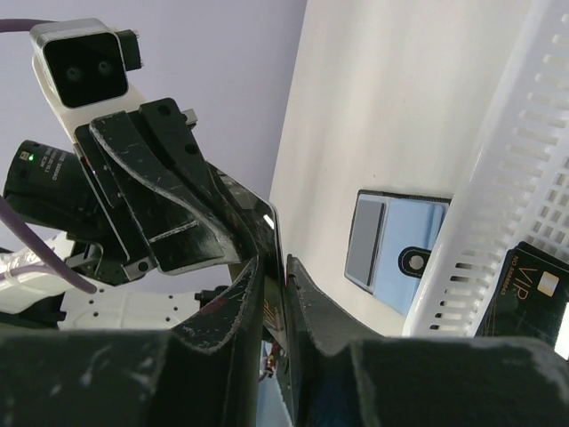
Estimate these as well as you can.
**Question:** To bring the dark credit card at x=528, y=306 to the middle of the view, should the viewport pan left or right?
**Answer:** Right

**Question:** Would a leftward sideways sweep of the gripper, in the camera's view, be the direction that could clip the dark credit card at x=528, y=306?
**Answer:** No

